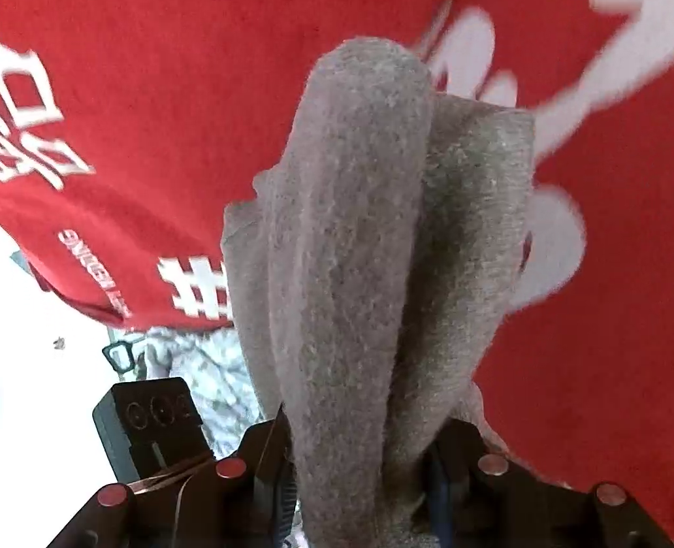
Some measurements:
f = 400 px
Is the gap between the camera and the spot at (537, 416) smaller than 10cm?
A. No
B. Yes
A. No
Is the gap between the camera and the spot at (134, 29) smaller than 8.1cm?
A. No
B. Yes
A. No
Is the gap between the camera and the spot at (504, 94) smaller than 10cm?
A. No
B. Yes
A. No
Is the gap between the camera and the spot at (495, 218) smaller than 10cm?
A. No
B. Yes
B. Yes
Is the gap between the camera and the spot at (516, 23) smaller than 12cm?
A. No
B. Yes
A. No
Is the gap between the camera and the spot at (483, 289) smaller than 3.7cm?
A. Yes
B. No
B. No
